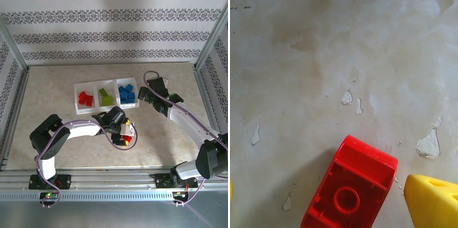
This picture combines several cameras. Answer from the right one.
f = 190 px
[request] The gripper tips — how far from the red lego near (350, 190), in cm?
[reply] 2 centimetres
